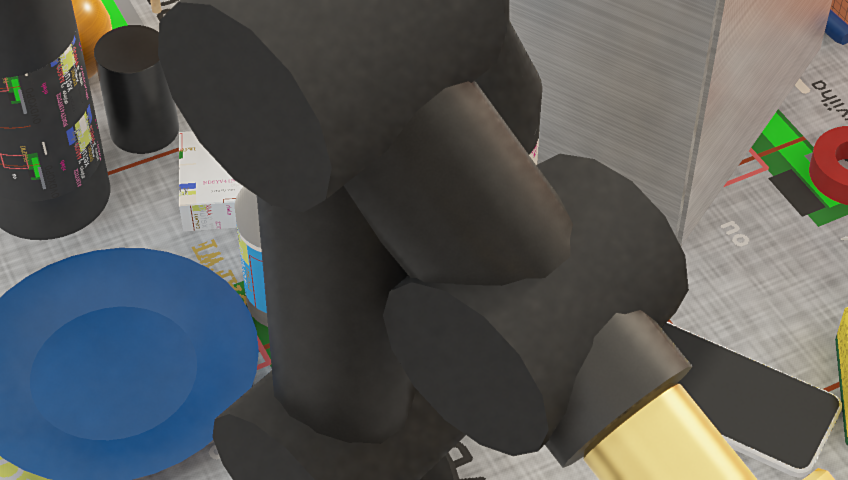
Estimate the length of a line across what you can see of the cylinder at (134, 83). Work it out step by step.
Physical size ≈ 9.4 cm
Endpoints: (123, 26), (149, 152)
Apparent size = √((149 − 123)² + (152 − 26)²) = 129 px
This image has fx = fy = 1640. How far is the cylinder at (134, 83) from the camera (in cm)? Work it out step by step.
Distance from the camera = focal length × physical size ÷ apparent size = 1640 × 9.4 ÷ 129 = 119.5 cm
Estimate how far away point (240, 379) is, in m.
1.05
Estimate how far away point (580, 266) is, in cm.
74.9
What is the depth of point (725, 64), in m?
1.04
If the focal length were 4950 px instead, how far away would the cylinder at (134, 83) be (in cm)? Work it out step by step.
Distance from the camera = focal length × physical size ÷ apparent size = 4950 × 9.4 ÷ 129 = 360.7 cm
